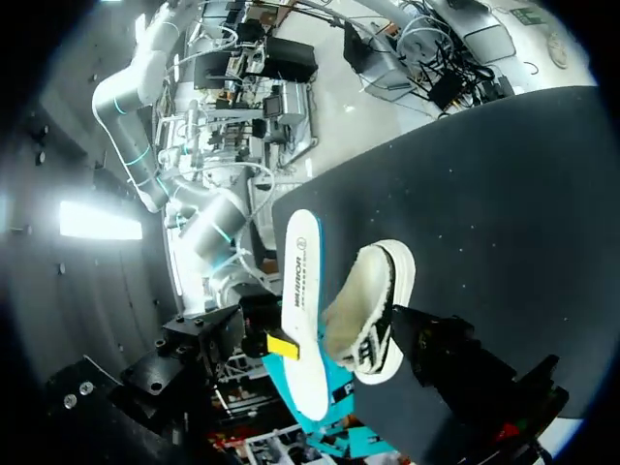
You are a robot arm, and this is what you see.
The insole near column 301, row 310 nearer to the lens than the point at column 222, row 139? Yes.
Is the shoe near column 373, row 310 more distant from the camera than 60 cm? No.
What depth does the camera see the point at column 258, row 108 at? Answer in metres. 1.865
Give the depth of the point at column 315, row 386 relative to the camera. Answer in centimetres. 17.2
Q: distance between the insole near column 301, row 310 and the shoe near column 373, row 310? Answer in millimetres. 112
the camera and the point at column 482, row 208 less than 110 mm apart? No.
